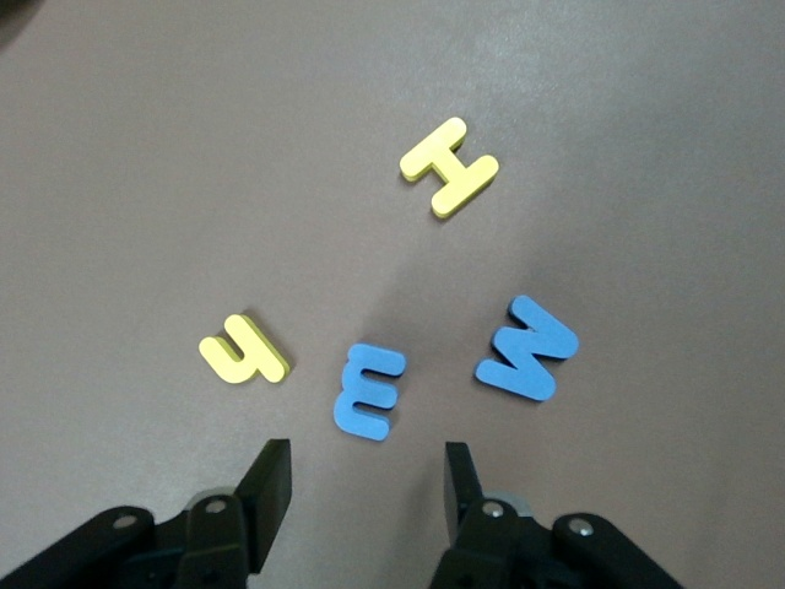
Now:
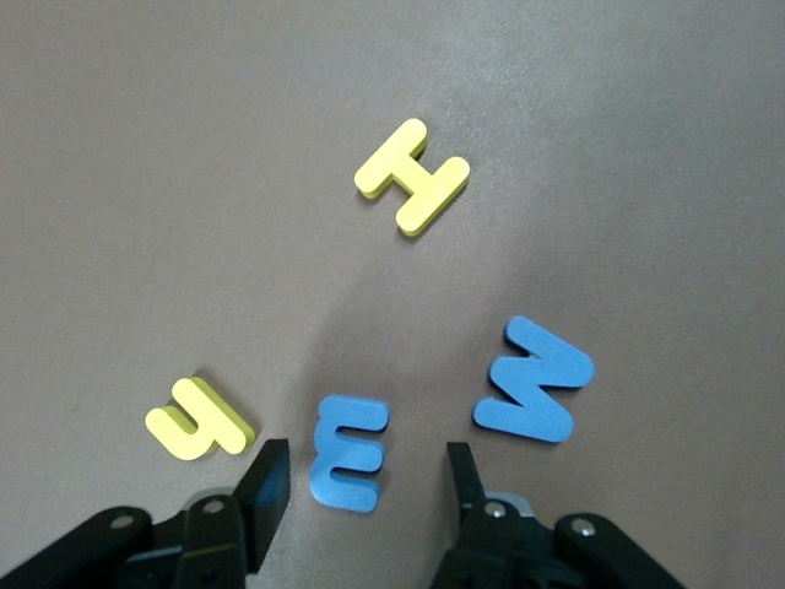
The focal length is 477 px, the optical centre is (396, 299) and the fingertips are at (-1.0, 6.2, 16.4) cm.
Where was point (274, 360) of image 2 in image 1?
[312, 308]
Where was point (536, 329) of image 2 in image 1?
[536, 307]
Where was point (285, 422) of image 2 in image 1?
[317, 361]
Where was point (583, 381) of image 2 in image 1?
[568, 354]
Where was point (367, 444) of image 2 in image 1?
[385, 386]
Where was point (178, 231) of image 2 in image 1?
[237, 188]
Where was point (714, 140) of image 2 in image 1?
[703, 169]
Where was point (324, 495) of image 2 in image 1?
[344, 423]
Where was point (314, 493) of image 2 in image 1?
[337, 421]
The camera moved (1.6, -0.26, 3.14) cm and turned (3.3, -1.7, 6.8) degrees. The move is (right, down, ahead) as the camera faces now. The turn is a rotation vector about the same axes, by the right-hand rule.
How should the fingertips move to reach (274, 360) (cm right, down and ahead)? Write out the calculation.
Match in image 1: (312, 308)
Lens distortion: small
With the camera's turn undone = (312, 308) rotated by (-3.3, 1.7, -6.8) degrees = (330, 344)
Disparity in x = 330 - 274 = 56 px
Pixels from centre = 330 - 396 = -66 px
Depth = (focal length · move right - pixels from centre · move ahead) / disparity = (477 · 1.6 - (-66) · 3.14) / 56 = (763.2 - (-207.24)) / 56 = 970.44 / 56 = 17.3 cm
Right of the camera = (x - centre x) · depth / focal length = (274 - 396) · 17.3 / 477 = -4.4 cm
Down from the camera = (y - centre y) · depth / focal length = (360 - 299) · 17.3 / 477 = 2.2 cm
From the fingertips = (right, down, depth) - fingertips = (-4.4, 2.2, 17.3) - (-1.0, 6.2, 16.4) = (-3.4, -4.0, 0.9) cm
Is that point where the fingertips would close? no
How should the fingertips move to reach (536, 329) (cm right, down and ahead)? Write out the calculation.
Match in image 1: (536, 307)
Lens distortion: small
With the camera's turn undone = (536, 307) rotated by (-3.3, 1.7, -6.8) degrees = (553, 317)
Disparity in x = 553 - 536 = 17 px
Pixels from centre = 553 - 396 = 157 px
Depth = (focal length · move right - pixels from centre · move ahead) / disparity = (477 · 1.6 - 157 · 3.14) / 17 = (763.2 - 492.98) / 17 = 270.22 / 17 = 15.9 cm
Right of the camera = (x - centre x) · depth / focal length = (536 - 396) · 15.9 / 477 = 4.7 cm
Down from the camera = (y - centre y) · depth / focal length = (329 - 299) · 15.9 / 477 = 1.0 cm
From the fingertips = (right, down, depth) - fingertips = (4.7, 1.0, 15.9) - (-1.0, 6.2, 16.4) = (5.7, -5.2, -0.5) cm
Is that point where the fingertips would close? no
